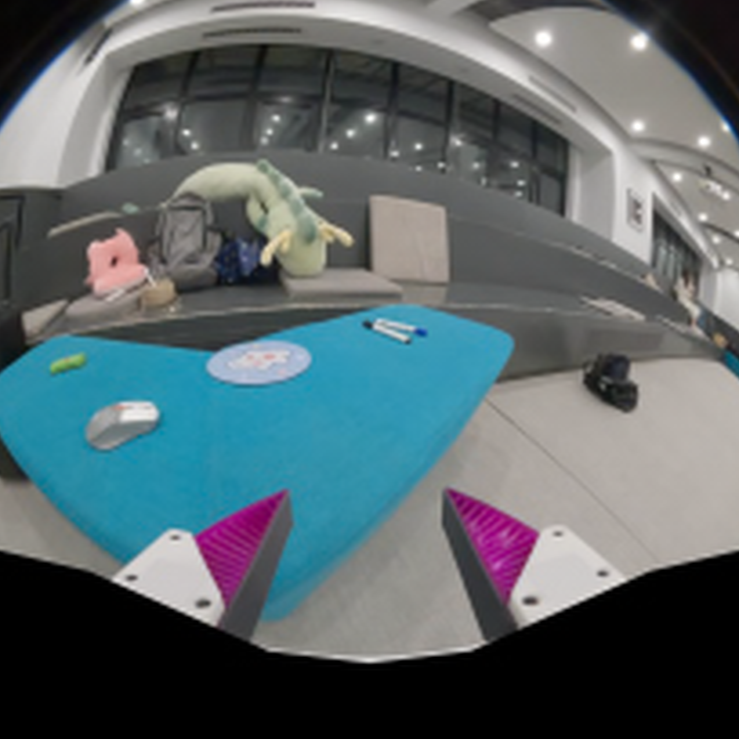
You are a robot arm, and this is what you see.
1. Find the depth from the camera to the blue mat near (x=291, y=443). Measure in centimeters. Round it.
37 centimeters.
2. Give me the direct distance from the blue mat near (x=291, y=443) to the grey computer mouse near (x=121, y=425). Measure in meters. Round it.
0.24 meters.
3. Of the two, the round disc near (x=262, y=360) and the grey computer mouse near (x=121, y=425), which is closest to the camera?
The grey computer mouse.
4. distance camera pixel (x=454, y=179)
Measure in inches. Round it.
86 inches.
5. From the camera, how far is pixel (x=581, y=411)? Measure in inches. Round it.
54 inches.
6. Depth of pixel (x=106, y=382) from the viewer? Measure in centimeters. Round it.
45 centimeters.
